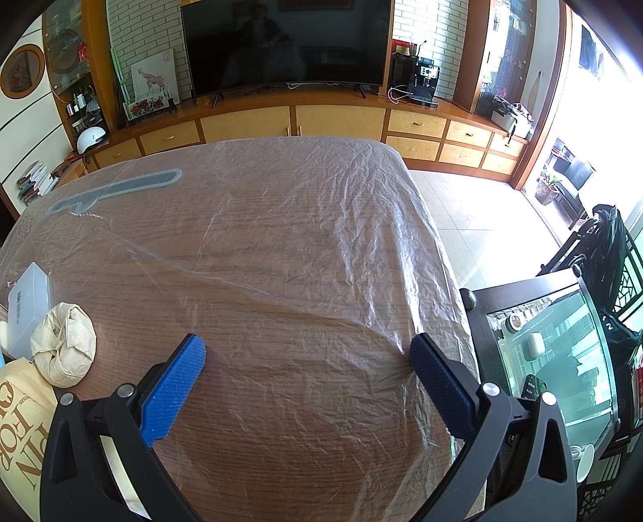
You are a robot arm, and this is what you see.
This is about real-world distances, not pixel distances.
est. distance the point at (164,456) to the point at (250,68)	67.5 inches
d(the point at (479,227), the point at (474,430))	63.5 inches
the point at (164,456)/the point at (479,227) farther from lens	The point at (479,227)
